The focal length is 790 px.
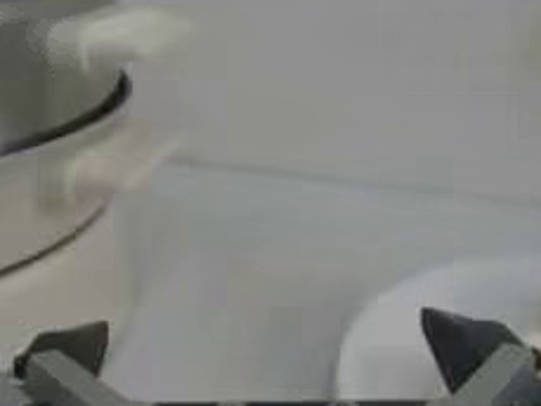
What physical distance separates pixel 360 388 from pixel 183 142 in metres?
0.384

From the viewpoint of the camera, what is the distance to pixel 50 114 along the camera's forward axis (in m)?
0.341

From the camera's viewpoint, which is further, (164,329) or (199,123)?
(199,123)

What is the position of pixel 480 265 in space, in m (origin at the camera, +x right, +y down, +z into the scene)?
(0.138, 0.040, 0.527)

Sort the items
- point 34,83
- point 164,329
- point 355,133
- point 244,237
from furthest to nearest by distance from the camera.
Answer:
1. point 355,133
2. point 244,237
3. point 164,329
4. point 34,83

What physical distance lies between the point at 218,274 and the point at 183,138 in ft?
0.716

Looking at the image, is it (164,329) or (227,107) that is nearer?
(164,329)

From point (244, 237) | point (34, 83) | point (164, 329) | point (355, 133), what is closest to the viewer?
point (34, 83)

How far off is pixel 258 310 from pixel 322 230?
13.0 cm

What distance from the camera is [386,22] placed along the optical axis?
0.645 m

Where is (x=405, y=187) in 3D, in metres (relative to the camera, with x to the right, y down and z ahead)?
(0.118, -0.015, 0.701)

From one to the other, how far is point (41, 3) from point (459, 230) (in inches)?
15.93

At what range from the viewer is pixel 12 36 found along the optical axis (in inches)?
12.38

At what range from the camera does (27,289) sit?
364mm

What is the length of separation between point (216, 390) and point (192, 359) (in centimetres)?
3.3

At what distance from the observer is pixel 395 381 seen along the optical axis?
1.371 feet

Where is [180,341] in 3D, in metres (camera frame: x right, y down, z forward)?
(-0.054, 0.082, 0.473)

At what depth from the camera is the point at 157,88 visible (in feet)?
2.363

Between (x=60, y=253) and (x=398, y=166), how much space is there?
1.277ft

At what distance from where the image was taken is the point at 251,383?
43.8 cm

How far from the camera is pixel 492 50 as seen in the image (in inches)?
25.03

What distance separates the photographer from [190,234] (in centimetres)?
60.6

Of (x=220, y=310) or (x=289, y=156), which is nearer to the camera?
(x=220, y=310)
